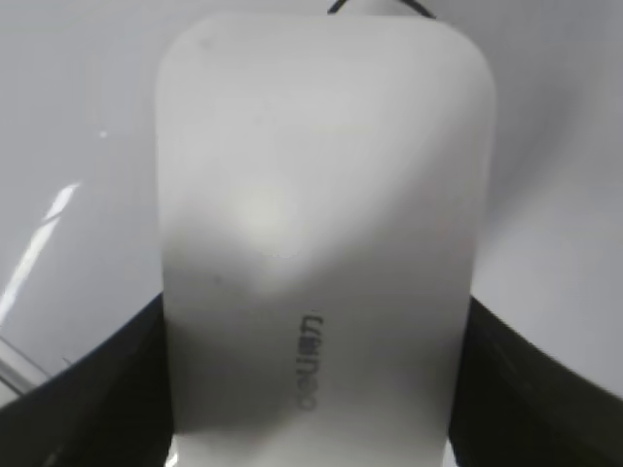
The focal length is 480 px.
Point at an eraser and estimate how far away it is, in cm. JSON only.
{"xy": [321, 244], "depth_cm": 9.0}
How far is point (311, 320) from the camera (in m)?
0.093
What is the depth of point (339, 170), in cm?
8.7
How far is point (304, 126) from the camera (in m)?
0.086
